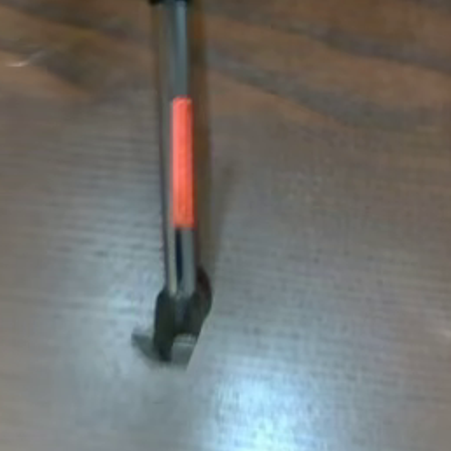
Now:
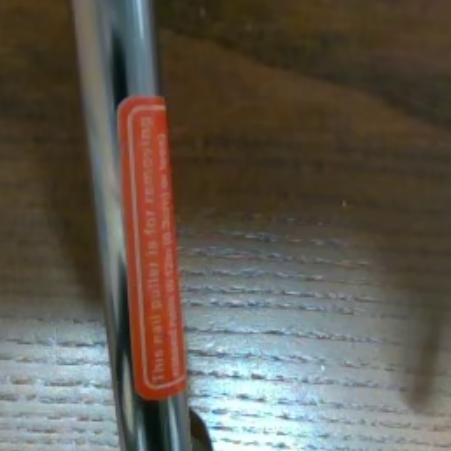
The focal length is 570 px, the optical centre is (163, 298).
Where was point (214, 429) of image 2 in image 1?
[212, 277]
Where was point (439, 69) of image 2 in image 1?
[327, 90]
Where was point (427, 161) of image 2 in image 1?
[323, 136]
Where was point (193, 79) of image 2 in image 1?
[208, 91]
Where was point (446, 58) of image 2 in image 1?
[330, 85]
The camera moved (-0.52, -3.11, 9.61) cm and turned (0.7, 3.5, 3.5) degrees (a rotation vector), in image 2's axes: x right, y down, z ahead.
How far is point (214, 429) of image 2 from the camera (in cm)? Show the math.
In image 1: (212, 277)
Lens distortion: small
With the camera's turn undone = (212, 277) rotated by (-0.7, -3.5, -3.5) degrees = (176, 282)
Parallax in y = 282 - 429 = -147 px
Pixels from centre = 282 - 298 = -16 px
Depth = (focal length * move down - pixels from centre * move ahead) / parallax = (570 * (-3.11) - (-16) * 9.61) / (-147) = (-1772.7 - (-153.76)) / (-147) = -1618.94 / (-147) = 11.0 cm
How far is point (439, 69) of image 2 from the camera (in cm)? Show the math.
In image 1: (327, 90)
Lens distortion: small
With the camera's turn undone = (327, 90) rotated by (-0.7, -3.5, -3.5) degrees = (277, 92)
Parallax in x = 277 - 439 = -162 px
Pixels from centre = 277 - 163 = 114 px
Depth = (focal length * move right - pixels from centre * move ahead) / parallax = (570 * (-0.52) - 114 * 9.61) / (-162) = (-296.4 - 1095.54) / (-162) = -1391.94 / (-162) = 8.6 cm
